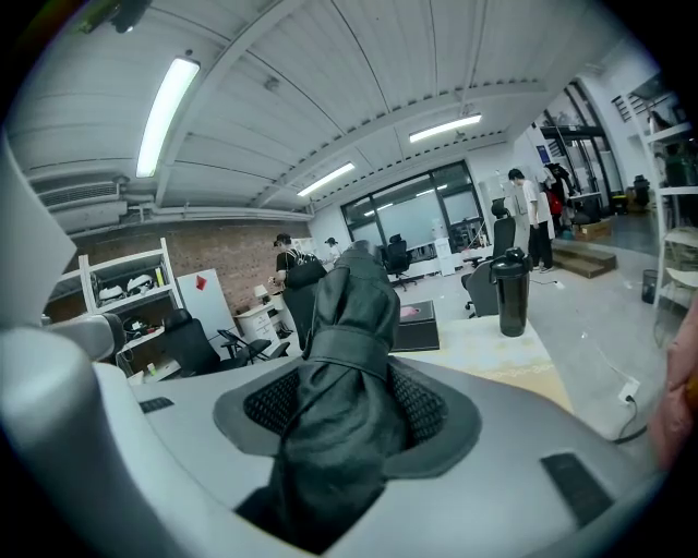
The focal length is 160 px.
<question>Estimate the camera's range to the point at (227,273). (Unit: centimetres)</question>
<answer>263.2 centimetres.</answer>
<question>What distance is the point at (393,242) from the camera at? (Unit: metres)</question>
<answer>3.859 metres.</answer>
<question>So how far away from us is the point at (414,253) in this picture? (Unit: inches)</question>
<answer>163.4 inches.</answer>
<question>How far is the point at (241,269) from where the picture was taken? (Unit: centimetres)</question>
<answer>289.0 centimetres.</answer>
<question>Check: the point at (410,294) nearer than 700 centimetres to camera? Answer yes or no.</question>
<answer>Yes.</answer>
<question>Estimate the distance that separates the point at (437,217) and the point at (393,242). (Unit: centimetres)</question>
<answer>136.1 centimetres.</answer>
